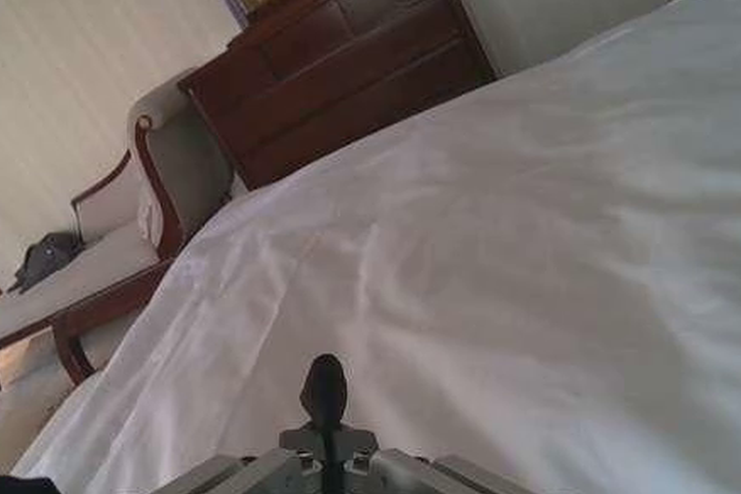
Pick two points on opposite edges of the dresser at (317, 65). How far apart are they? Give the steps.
Physical size ≈ 114.1 cm
Edges: (203, 118), (458, 0)
Size in pixels = √((458 − 203)² + (118 − 0)²) = 281 px
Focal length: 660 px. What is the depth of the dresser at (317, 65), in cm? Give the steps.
Distance = focal length × physical size ÷ size in pixels = 660 × 114.1 ÷ 281 = 268.0 cm
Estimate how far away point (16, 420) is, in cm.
313.5
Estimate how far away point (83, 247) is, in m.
3.73
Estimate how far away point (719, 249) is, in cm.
44.8
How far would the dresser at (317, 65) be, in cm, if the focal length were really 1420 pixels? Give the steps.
Distance = focal length × physical size ÷ size in pixels = 1420 × 114.1 ÷ 281 = 576.6 cm
